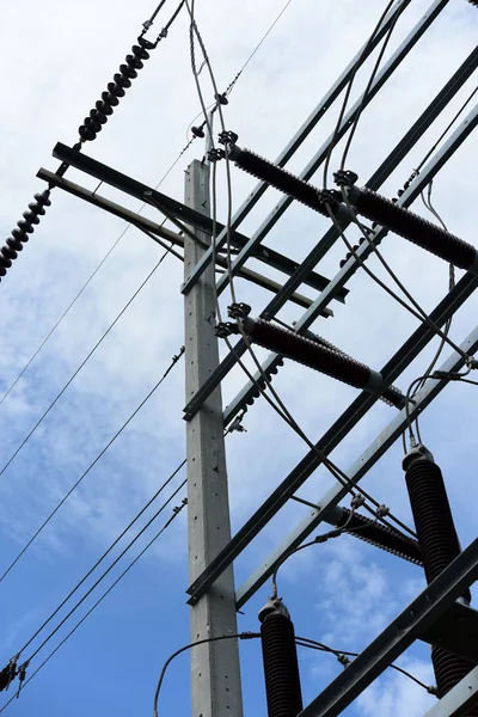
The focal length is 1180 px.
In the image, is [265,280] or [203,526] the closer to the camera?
[203,526]

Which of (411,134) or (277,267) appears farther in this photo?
(277,267)

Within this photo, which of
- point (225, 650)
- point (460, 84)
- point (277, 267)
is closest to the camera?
point (225, 650)

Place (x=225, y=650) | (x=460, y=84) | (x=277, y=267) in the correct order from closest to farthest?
1. (x=225, y=650)
2. (x=460, y=84)
3. (x=277, y=267)

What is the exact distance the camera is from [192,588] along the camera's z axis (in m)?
5.53

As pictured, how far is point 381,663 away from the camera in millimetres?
3762

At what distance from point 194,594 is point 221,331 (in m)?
1.24

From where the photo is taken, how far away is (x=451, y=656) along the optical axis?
151 inches

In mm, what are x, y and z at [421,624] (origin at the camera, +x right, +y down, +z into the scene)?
(561, 819, 3645)

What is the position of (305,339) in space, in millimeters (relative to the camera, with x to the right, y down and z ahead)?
(306, -85, 5461)

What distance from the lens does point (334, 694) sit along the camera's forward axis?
391 cm

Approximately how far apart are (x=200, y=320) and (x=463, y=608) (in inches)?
138

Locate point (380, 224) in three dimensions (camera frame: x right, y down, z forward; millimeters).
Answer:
(634, -602, 5301)

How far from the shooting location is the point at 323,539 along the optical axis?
5711 mm

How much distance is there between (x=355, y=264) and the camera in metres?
6.57

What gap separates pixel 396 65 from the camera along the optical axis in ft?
22.9

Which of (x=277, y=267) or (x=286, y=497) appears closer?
(x=286, y=497)

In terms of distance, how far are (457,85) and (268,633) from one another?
3.40 meters

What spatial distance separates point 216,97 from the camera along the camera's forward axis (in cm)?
660

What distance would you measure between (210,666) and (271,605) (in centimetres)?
60

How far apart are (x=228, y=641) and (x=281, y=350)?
1.33m

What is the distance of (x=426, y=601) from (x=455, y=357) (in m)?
2.28

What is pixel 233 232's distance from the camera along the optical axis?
7.66m
